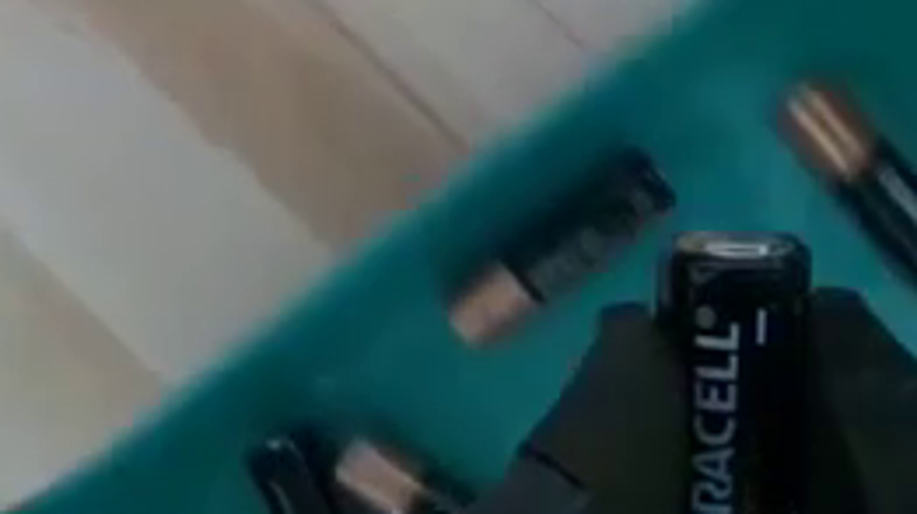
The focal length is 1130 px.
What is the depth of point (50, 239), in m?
0.238
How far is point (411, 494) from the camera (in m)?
0.221
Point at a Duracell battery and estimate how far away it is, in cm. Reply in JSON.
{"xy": [610, 208], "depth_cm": 21.1}
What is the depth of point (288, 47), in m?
0.232
